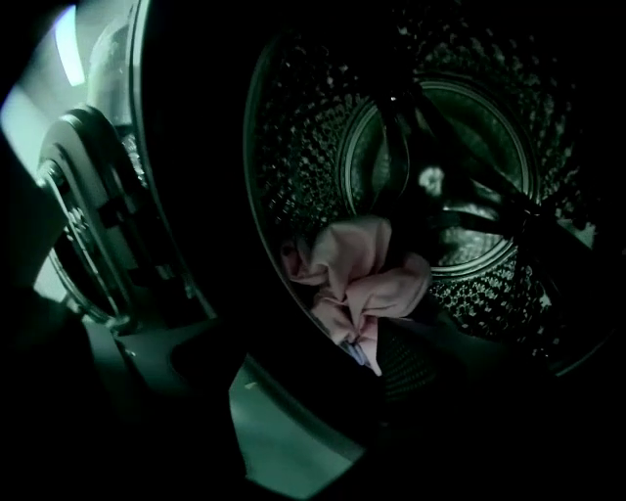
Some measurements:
Q: What distance separates the spot at pixel (383, 165) from the camera in centimeters? Format: JSON
A: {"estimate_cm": 33.5}
Q: Could you estimate how far the spot at pixel (333, 156) is from the camera in centimeters? Format: JSON
A: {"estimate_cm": 36.8}
Q: Compare the depth of the spot at pixel (318, 192) and the spot at pixel (254, 194); which is closer to the camera? Format: JSON
A: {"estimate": "spot at pixel (254, 194)"}
Q: Depth to the spot at pixel (294, 186), please. Measure in centimeters. Format: JSON
A: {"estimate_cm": 31.2}
Q: Is the spot at pixel (354, 145) less than 30 centimeters out from the lens? Format: JSON
A: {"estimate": false}
Q: Depth to the spot at pixel (301, 201), please. Measure in centimeters. Format: JSON
A: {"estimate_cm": 33.9}
